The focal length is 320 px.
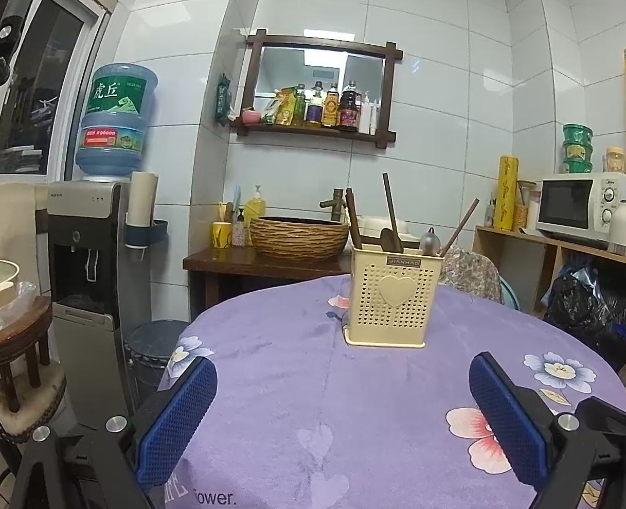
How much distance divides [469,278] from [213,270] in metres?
0.908

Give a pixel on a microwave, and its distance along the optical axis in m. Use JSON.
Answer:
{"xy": [579, 204], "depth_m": 0.832}

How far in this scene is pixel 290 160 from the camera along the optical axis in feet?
4.756

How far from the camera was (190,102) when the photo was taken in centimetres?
101.4

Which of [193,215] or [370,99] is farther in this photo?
[370,99]

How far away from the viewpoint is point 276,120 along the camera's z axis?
133.6 cm

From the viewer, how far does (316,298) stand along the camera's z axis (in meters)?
0.699

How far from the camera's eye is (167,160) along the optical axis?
1047mm

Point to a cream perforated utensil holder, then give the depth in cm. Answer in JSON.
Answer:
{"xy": [395, 300], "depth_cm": 47.2}

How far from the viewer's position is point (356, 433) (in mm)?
278

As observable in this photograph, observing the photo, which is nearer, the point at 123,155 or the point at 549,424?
the point at 549,424

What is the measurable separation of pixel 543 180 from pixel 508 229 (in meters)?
0.303

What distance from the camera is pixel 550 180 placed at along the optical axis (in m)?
1.013

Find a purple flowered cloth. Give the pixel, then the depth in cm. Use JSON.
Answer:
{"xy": [322, 385], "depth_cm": 36.4}

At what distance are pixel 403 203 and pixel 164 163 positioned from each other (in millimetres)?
1085

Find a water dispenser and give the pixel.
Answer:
(85,250)

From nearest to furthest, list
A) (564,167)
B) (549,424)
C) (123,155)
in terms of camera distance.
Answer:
(549,424) < (123,155) < (564,167)

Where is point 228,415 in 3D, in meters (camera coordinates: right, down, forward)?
(-0.091, 0.165, 0.289)

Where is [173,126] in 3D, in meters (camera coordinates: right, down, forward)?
(-0.528, -0.474, 1.027)

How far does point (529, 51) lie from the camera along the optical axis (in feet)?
3.772

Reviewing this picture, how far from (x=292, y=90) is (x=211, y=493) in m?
1.472

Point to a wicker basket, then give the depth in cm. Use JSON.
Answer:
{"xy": [299, 235], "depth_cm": 106.4}
